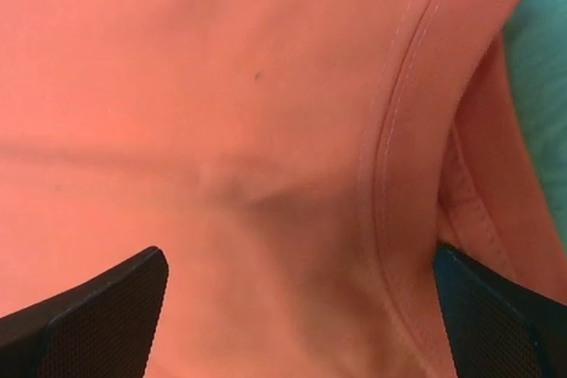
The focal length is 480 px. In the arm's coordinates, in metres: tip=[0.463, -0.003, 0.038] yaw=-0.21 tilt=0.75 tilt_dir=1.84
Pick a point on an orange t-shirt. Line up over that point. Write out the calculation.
Orange t-shirt: pixel (248, 85)
Going straight down, the gripper lands at: (322, 237)
Gap right in the picture ≈ -0.027 m
Gap up in the picture ≈ 0.051 m
Picture right, in the arm's axes = (cos(yaw), sin(yaw)) = (cos(-0.21), sin(-0.21)) = (0.978, -0.208)
Picture up, in the arm's axes = (-sin(yaw), cos(yaw)) = (0.208, 0.978)
Move = gap right × picture right + gap up × picture up = -0.027 × (0.978, -0.208) + 0.051 × (0.208, 0.978) = (-0.016, 0.055) m
New position = tip + move = (0.463, -0.003) + (-0.016, 0.055) = (0.447, 0.052) m
Length of the move = √((-0.016)² + 0.055²) = 0.057 m
Lined up before the move (within 0.02 m)? 0.057 ≥ 0.02, so no
